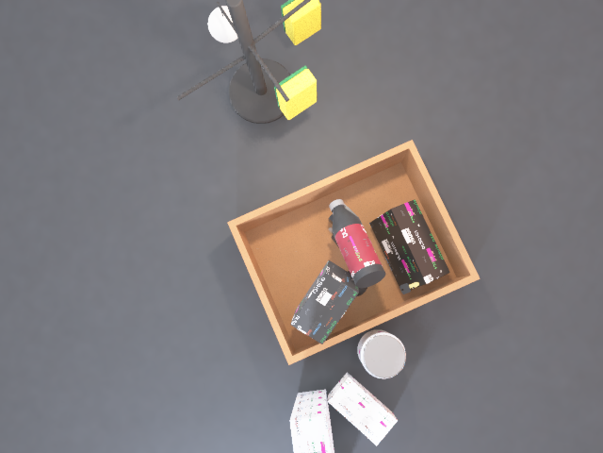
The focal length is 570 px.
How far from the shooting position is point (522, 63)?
4.142 feet

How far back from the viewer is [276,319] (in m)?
1.095

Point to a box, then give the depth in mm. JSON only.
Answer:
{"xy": [362, 409], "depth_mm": 1107}

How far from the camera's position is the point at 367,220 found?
1.229m

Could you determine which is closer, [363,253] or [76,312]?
[363,253]

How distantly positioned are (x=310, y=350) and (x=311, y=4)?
650 millimetres

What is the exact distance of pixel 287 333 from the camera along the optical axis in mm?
1199

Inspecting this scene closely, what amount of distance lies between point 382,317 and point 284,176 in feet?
1.243

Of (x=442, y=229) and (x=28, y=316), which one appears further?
(x=28, y=316)

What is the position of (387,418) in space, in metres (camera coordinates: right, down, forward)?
(0.167, 0.371, 1.103)

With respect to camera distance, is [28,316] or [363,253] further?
[28,316]

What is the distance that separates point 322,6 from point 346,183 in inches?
16.71

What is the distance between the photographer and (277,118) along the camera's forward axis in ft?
4.131

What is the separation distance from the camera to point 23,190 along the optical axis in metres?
1.273

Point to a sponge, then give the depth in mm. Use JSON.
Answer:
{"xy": [301, 20], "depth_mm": 1076}

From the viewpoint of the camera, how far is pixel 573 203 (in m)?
1.219

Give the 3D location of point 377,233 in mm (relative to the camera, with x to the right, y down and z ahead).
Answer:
(158, 15, 1189)

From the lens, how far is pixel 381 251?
4.002ft

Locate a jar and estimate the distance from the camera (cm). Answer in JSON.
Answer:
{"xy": [382, 354], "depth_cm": 106.2}

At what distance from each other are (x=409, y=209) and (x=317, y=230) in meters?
0.209
